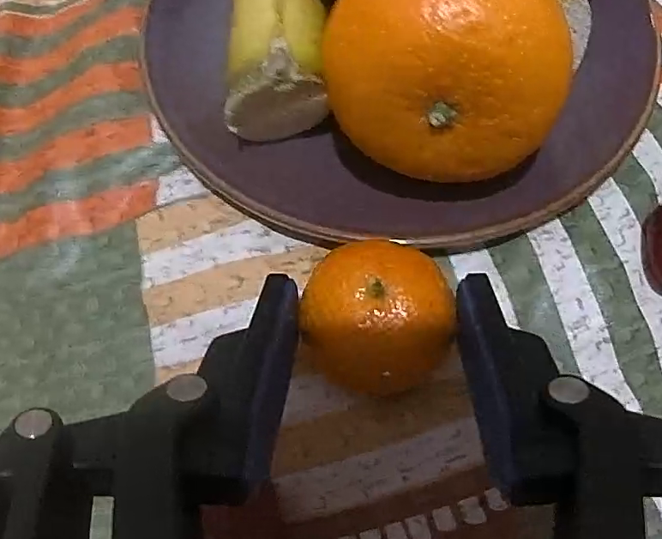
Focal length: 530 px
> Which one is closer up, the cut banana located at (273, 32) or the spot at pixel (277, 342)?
The spot at pixel (277, 342) is the nearer one.
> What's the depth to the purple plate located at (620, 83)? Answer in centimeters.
I'd say 15.1 centimeters.
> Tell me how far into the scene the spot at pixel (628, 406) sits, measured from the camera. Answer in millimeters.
That's 129 millimeters.
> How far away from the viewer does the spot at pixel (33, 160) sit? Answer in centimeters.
Roughly 17.1 centimeters from the viewpoint.
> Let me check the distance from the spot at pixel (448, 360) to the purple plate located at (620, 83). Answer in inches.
The distance is about 4.3 inches.
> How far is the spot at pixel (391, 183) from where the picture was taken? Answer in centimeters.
Roughly 15.4 centimeters.
